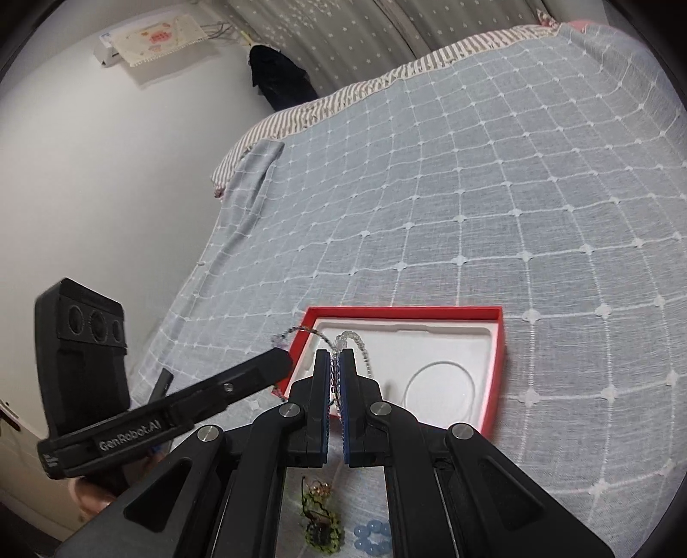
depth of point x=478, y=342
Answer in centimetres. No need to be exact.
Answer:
It's roughly 16 centimetres from the lens.
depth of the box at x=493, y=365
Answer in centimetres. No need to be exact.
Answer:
It's roughly 14 centimetres from the lens.
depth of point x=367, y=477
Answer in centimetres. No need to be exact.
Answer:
It's roughly 18 centimetres from the lens.
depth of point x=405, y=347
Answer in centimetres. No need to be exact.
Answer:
It's roughly 20 centimetres from the lens.
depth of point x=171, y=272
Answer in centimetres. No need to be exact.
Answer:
It's roughly 145 centimetres from the lens.
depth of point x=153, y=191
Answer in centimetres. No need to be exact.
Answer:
It's roughly 133 centimetres from the lens.
